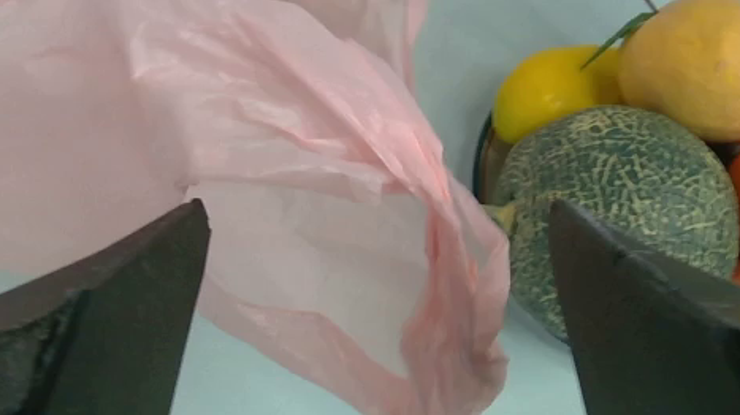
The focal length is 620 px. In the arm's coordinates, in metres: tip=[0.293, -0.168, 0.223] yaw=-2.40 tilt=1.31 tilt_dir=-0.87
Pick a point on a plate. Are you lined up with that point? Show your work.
Plate: pixel (482, 168)
Going straight down, the gripper lands at: (326, 336)
Error right in the image: about 0.095 m
Error up in the image: about 0.103 m
Image right, in the arm's axes = (cos(yaw), sin(yaw)) = (cos(-2.40), sin(-2.40)) = (-0.737, -0.675)
Image up, in the arm's axes = (-sin(yaw), cos(yaw)) = (0.675, -0.737)
Move = error right * image right + error up * image up = 0.095 * (-0.737, -0.675) + 0.103 * (0.675, -0.737) = (0.000, -0.140) m
Goal = tip + move = (0.293, -0.168) + (0.000, -0.140) = (0.293, -0.308) m
Distance to move = sqrt(0.000^2 + (-0.140)^2) = 0.140 m
Lined up (within 0.02 m)? 0.140 >= 0.02, so no
